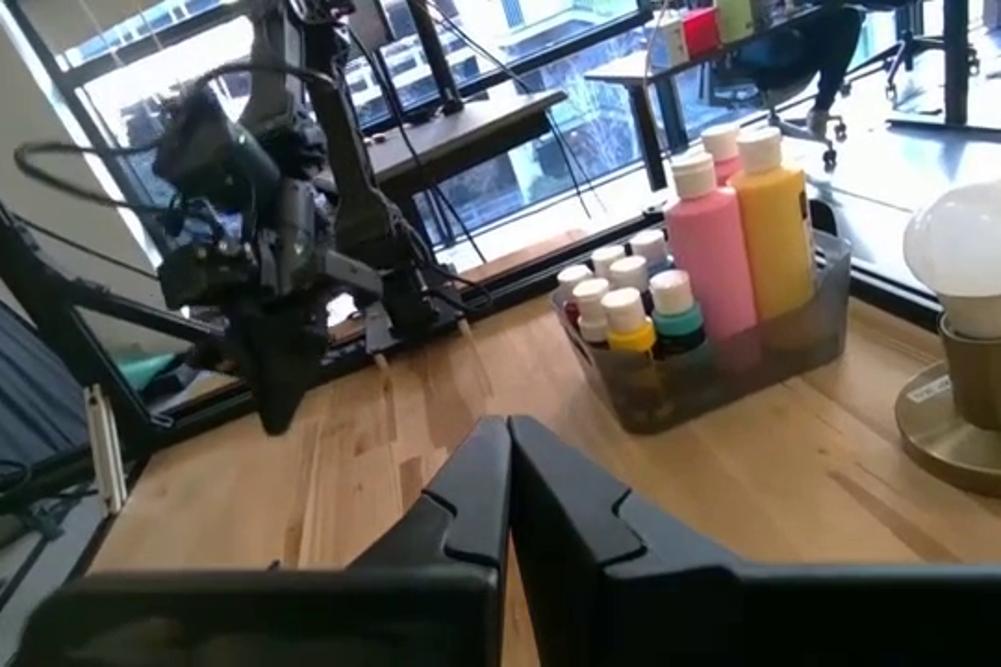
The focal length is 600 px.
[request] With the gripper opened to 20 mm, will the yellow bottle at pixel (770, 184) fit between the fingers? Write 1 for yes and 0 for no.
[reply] 0
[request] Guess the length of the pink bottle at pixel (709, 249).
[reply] 131 mm
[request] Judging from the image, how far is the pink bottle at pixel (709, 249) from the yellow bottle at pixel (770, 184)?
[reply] 57 mm
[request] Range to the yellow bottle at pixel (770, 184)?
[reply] 401 mm
